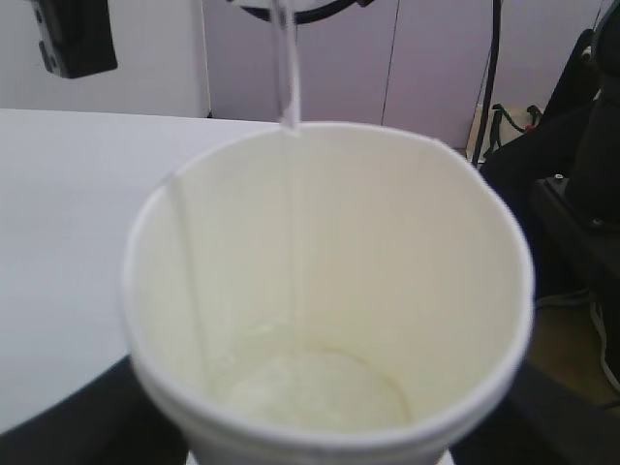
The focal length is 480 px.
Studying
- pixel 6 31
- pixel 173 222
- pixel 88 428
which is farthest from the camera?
pixel 6 31

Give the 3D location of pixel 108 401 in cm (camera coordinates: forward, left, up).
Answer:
(7.8, 3.2, -3.0)

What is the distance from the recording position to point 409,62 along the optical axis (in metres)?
1.57

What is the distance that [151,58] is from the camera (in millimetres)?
1156

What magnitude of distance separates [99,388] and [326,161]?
2.76 inches

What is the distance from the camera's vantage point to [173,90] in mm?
1313

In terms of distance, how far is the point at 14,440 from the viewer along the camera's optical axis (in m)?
0.07

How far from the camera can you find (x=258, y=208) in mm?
119

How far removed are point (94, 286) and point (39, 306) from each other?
0.03 m

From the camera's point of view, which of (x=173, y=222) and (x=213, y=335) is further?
(x=213, y=335)

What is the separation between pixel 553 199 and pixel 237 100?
147.6 centimetres

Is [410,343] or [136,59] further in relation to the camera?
[136,59]

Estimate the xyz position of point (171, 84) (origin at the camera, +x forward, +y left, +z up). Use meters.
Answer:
(1.294, 0.373, 0.356)

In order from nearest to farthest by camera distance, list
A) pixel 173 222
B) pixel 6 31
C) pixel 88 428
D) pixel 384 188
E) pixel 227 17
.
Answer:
pixel 88 428 < pixel 173 222 < pixel 384 188 < pixel 6 31 < pixel 227 17

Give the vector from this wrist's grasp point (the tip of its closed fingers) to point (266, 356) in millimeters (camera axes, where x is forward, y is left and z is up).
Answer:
(22, 16, -6)

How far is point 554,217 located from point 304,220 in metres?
0.24

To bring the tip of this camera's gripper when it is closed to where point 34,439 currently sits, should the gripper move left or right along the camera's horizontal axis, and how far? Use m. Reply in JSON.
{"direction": "left", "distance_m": 0.041}

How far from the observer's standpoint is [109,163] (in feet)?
1.47

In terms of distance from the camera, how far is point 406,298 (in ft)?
0.41

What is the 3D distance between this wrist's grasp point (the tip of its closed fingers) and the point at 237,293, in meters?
0.03

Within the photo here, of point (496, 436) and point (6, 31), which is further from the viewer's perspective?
point (6, 31)

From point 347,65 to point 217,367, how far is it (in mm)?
1564

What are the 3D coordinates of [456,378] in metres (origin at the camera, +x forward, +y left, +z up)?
(0.095, -0.029, -0.032)

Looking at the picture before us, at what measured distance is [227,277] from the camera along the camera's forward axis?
0.12m

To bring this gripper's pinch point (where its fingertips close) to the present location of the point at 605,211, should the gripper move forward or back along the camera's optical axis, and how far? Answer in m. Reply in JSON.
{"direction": "forward", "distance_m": 0.165}

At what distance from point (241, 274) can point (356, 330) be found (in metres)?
0.04

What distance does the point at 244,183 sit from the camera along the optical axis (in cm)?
11.3
